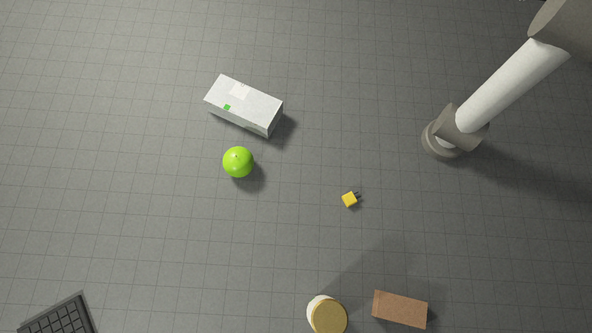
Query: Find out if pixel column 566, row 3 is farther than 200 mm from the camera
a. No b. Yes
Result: b
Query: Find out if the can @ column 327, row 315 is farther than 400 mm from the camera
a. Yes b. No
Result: a
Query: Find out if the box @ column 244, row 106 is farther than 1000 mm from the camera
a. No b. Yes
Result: a
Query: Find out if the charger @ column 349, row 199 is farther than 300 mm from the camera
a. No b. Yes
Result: b
